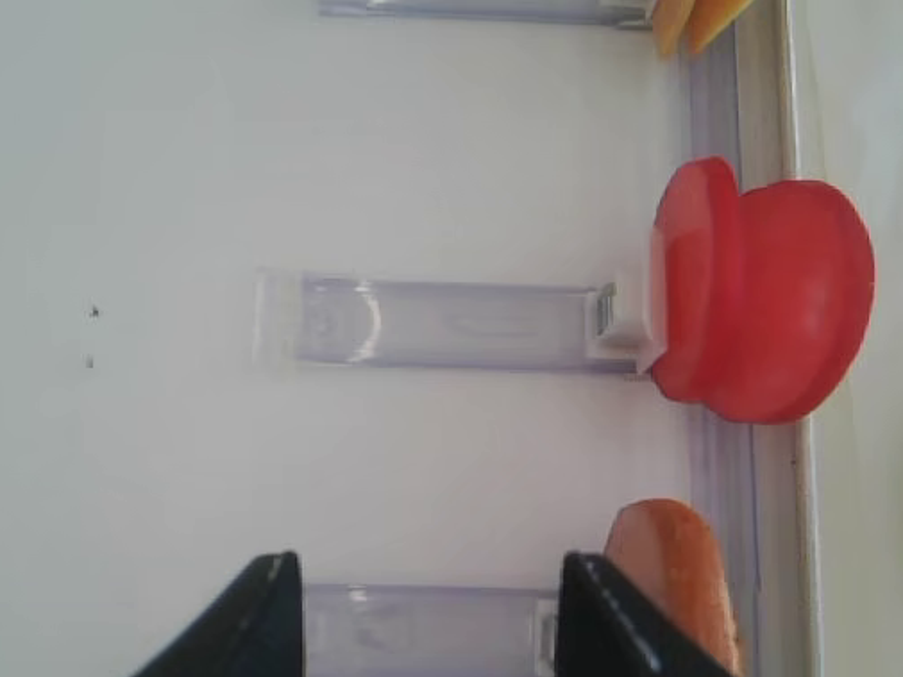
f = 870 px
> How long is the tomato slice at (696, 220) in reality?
7.6 centimeters
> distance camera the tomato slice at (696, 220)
27.3 centimeters
